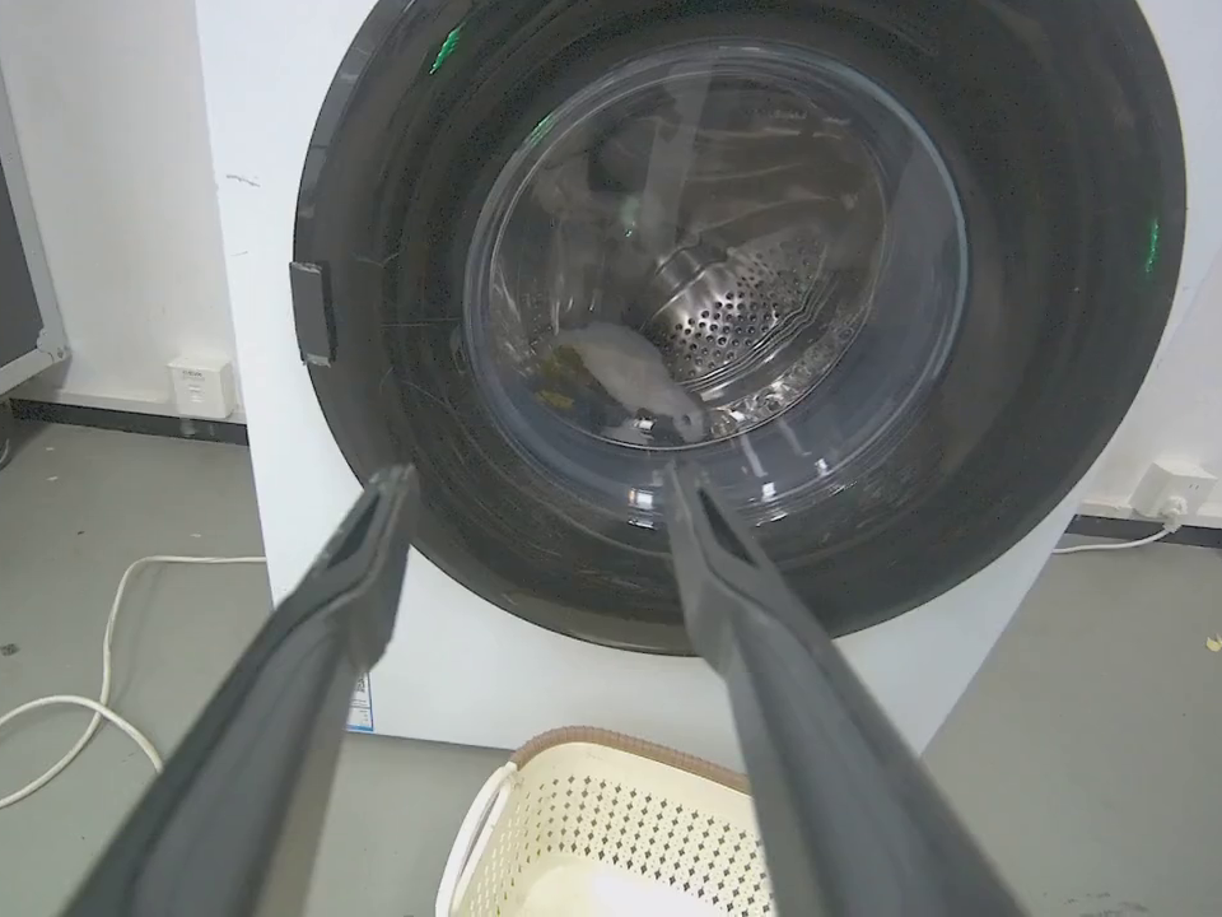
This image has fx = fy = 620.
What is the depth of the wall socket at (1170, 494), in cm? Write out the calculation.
Real span ≈ 11.0 cm
Endpoints: (1157, 518), (1189, 461)
Span in pixels = √((1189 - 1157)² + (518 - 461)²) = 65 px
Distance from the camera = focal length · real span / span in pixels = 620 · 11.0 / 65 = 104.9 cm
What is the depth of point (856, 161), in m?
0.36
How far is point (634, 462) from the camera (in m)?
0.47
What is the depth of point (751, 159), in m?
0.37
